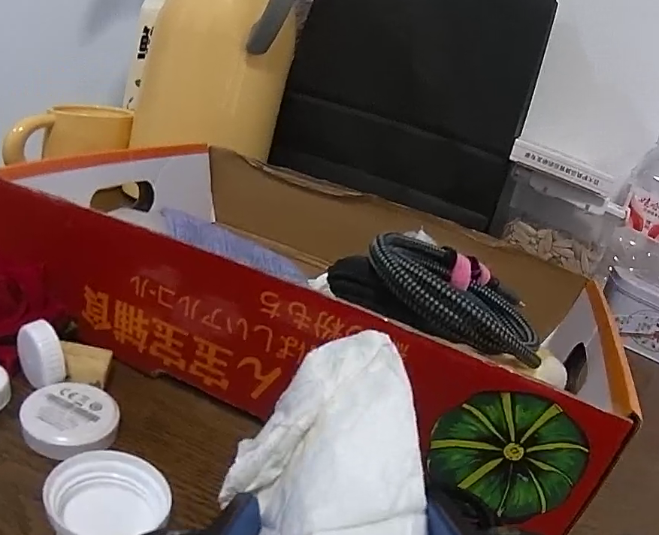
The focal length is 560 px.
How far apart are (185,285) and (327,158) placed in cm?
40.3

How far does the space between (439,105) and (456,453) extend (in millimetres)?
429

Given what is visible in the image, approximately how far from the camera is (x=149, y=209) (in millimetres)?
398

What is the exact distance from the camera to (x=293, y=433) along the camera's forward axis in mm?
147

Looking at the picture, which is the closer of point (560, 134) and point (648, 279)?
point (648, 279)

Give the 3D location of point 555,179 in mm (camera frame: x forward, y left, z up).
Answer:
(490, -209, 88)

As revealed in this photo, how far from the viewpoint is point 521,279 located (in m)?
0.40

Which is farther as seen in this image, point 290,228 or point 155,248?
point 290,228

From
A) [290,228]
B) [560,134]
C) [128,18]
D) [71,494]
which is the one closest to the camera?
[71,494]

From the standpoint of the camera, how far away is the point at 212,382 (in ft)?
0.77

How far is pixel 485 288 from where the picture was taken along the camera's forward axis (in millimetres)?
268

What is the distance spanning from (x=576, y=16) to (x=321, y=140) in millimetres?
342

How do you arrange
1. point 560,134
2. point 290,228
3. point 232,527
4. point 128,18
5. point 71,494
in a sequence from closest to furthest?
point 232,527, point 71,494, point 290,228, point 560,134, point 128,18

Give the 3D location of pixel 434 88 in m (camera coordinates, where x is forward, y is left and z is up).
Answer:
(0.548, -0.105, 0.187)

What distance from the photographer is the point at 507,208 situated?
0.54 metres

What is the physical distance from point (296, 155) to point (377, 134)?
0.311 ft

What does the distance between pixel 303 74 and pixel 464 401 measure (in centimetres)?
49.1

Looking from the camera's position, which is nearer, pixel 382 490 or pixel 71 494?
pixel 382 490

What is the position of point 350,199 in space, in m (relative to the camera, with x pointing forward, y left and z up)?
(0.432, -0.016, 0.053)

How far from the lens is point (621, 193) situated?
1.937 ft

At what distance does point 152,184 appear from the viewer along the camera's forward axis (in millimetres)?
399

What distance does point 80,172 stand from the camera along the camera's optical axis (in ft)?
1.08

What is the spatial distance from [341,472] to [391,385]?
31 millimetres
